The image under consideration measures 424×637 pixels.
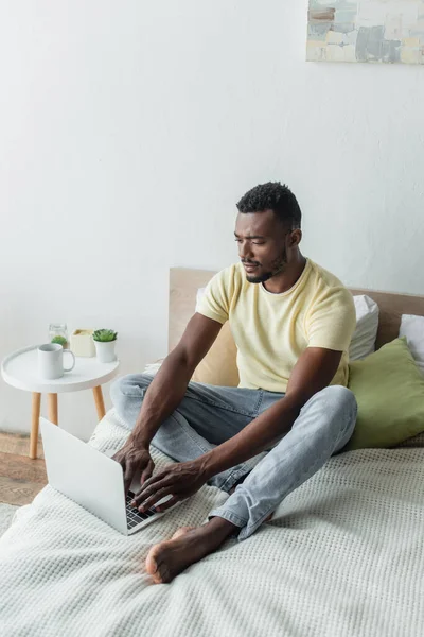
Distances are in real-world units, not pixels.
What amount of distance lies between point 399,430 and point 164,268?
41.4 inches

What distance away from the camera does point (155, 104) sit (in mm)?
2434

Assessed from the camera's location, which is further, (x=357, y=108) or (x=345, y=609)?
(x=357, y=108)

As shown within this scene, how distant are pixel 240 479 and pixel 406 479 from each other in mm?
381

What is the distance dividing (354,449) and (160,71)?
53.1 inches

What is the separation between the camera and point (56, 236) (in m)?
2.66

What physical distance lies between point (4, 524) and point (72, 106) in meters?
1.37

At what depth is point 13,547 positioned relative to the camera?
1487mm

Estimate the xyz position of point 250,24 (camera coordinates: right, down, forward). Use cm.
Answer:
(12, -89, 227)

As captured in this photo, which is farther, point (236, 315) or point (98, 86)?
point (98, 86)

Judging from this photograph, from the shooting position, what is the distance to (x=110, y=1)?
7.85 feet

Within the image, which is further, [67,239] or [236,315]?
[67,239]

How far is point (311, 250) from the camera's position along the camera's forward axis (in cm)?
238

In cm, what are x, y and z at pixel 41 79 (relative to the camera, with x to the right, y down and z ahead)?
(-57, -81, 253)

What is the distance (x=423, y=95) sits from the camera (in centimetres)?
215

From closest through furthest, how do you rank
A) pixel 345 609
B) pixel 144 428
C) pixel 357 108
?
pixel 345 609 < pixel 144 428 < pixel 357 108

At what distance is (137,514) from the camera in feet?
5.35

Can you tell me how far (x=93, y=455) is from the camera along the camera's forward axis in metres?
1.55

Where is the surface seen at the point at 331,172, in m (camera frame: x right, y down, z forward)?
(0.36, -0.45, 2.30)

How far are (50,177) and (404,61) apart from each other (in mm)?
1233

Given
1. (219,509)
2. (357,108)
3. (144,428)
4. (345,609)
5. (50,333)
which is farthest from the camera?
(50,333)

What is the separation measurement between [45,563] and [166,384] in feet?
2.15

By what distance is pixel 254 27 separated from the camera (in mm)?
2271
